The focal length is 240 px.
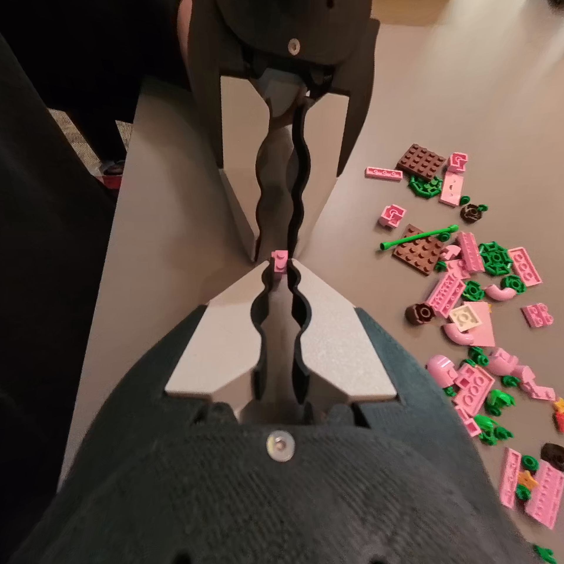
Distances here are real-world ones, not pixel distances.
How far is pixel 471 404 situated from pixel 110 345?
23.9cm

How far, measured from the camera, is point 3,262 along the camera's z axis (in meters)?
0.128

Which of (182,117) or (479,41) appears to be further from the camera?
(479,41)

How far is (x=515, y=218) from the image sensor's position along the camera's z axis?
206 mm

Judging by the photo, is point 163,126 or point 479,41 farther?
point 479,41

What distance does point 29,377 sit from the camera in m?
0.132

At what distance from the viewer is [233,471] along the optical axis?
1.81 inches

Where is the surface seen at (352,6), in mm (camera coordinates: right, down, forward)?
(32, -127, 109)

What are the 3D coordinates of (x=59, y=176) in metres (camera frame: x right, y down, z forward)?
(-0.155, -0.074, 0.165)

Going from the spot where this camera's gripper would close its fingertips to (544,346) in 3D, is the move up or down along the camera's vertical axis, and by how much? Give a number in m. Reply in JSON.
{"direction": "down", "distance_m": 0.062}

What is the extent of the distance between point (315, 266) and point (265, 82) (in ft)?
0.381

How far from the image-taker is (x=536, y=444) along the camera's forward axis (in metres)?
0.156

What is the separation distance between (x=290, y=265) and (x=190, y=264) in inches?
3.37

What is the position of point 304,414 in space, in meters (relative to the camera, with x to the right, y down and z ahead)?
(0.014, 0.084, 0.150)

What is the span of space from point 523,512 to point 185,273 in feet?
0.863

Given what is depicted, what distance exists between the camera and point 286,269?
148mm

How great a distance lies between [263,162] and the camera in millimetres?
201

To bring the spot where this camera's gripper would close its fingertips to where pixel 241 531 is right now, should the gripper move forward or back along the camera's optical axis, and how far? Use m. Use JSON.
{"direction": "back", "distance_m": 0.113}

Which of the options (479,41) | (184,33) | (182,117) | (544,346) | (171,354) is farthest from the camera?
(479,41)

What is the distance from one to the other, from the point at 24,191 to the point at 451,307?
11.33 inches

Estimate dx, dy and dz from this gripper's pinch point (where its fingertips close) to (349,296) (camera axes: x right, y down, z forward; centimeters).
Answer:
(5.0, 2.5, 2.2)

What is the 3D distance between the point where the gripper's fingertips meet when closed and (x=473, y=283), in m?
0.150

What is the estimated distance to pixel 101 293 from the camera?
0.161 m

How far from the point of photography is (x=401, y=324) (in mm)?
172

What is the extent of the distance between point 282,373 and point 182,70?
0.256 meters

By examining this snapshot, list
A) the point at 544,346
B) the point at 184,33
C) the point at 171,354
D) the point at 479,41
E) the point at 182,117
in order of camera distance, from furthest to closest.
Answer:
the point at 479,41 > the point at 182,117 > the point at 544,346 > the point at 184,33 > the point at 171,354

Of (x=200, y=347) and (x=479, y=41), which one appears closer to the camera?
(x=200, y=347)
